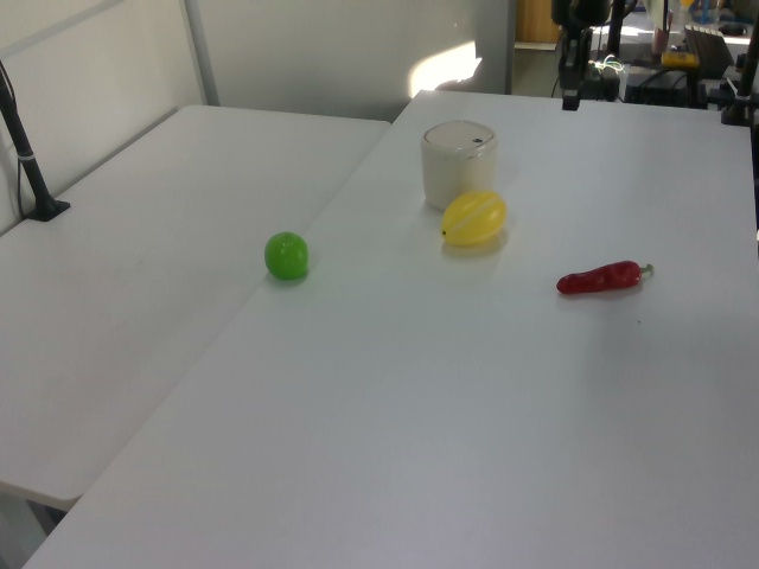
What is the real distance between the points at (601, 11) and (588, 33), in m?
0.06
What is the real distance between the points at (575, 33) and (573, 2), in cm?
3.9
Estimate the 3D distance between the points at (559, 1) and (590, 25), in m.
0.05
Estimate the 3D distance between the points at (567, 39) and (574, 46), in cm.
1.3
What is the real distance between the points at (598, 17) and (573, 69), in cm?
6.9
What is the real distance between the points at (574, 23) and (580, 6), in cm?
2.2
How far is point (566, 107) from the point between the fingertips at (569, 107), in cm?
1.6
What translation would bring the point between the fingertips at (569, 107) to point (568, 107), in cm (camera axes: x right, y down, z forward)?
-0.6, 0.4, -1.5
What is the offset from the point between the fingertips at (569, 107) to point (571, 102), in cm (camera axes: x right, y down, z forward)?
-0.4, -0.1, -2.2
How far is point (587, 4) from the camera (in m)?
0.90
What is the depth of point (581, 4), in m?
0.91
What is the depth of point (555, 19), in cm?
93.8
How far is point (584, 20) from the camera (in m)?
0.92
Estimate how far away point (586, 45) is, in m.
0.95
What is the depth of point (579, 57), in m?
0.96
